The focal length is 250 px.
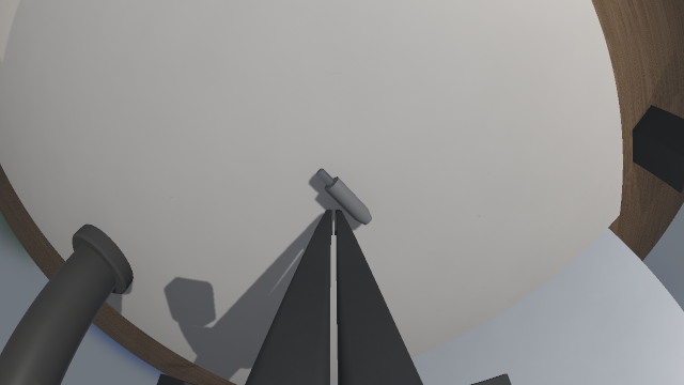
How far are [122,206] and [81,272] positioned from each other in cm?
8.9

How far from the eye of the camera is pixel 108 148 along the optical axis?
13.8 cm

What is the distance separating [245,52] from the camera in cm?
11.9

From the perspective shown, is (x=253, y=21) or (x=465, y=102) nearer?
(x=253, y=21)

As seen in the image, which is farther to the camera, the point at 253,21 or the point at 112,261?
the point at 112,261

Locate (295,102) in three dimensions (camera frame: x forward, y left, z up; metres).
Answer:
(0.134, 0.026, 0.051)

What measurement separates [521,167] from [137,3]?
294mm

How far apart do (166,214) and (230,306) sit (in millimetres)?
114

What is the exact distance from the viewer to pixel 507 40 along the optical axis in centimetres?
11.3

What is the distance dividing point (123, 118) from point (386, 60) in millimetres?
184

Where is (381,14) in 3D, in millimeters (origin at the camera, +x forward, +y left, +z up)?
(111, -21, 96)

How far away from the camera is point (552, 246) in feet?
0.645

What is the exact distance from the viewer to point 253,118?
13.7cm

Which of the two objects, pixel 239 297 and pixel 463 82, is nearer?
pixel 463 82

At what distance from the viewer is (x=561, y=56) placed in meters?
0.113

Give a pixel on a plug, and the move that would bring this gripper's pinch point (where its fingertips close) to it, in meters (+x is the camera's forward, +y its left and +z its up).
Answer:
[345, 197], offset (-0.013, -0.008, 0.009)

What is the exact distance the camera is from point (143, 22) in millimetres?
100

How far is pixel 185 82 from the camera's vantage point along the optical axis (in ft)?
0.406
